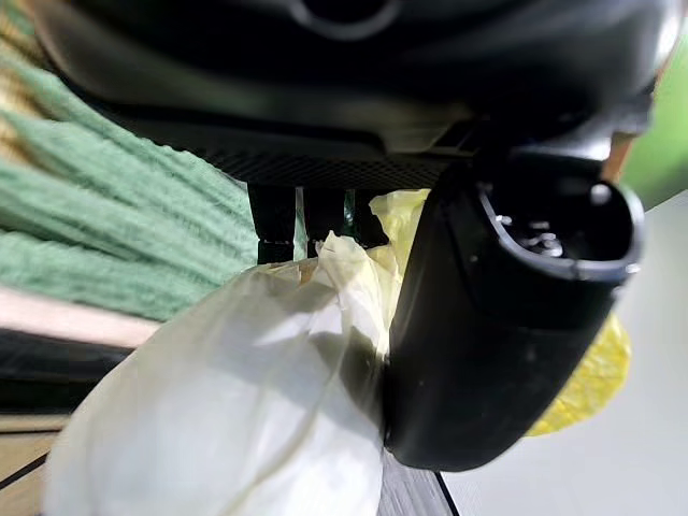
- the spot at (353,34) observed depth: 1.6 in
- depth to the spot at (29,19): 9.0 in
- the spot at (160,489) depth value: 2.5 in
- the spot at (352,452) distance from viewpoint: 2.9 in
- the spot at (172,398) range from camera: 2.9 in
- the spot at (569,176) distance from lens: 2.0 in
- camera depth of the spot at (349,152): 2.4 in
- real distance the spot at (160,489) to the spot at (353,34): 3.3 in
